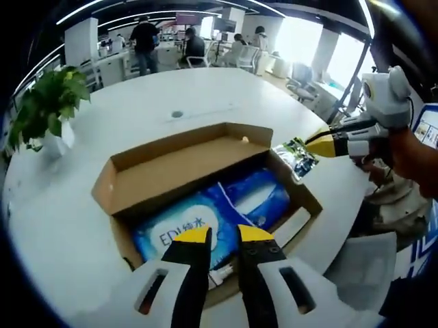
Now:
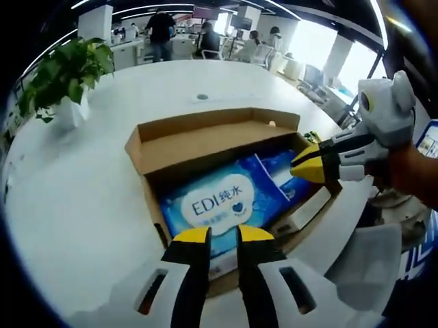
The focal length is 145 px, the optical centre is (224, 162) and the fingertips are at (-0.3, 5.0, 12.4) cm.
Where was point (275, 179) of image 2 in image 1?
[240, 207]
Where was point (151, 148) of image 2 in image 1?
[124, 180]
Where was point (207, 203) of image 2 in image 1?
[173, 235]
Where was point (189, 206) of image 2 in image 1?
[157, 237]
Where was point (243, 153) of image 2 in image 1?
[207, 182]
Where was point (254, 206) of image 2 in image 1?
[219, 236]
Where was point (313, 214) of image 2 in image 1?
[290, 236]
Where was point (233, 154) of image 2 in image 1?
[196, 184]
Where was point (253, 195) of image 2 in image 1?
[217, 225]
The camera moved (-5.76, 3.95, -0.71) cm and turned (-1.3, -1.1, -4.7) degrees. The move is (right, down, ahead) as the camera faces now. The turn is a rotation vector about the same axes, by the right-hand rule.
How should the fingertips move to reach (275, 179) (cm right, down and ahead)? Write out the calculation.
In image 1: (240, 207)
Lens distortion: small
With the camera's turn undone = (240, 207) rotated by (1.3, 1.1, 4.7) degrees = (239, 205)
Disparity in x = 239 − 275 = -36 px
Pixels from centre = 239 − 224 = 15 px
Depth = (focal length × move right − pixels from centre × move ahead) / disparity = (145 × (-5.76) − 15 × (-0.71)) / (-36) = (-835.2 − (-10.65)) / (-36) = -824.55 / (-36) = 22.9 cm
Right of the camera ≈ 8.5 cm
Down from the camera ≈ 2.8 cm
Offset = (right, down, depth) − fingertips = (8.5, 2.8, 22.9) − (-0.3, 5.0, 12.4) = (8.8, -2.2, 10.5) cm
If I closed now, would that point be between the fingertips? no
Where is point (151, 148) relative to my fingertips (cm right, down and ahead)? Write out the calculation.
In image 1: (124, 180)
Lens distortion: too large to triangulate
Depth ≈ 23.1 cm
Right of the camera ≈ -12.8 cm
Down from the camera ≈ -2.5 cm
Offset = (right, down, depth) − fingertips = (-12.8, -2.5, 23.1) − (-0.3, 5.0, 12.4) = (-12.5, -7.5, 10.7) cm
If I closed now, would that point be between the fingertips? no
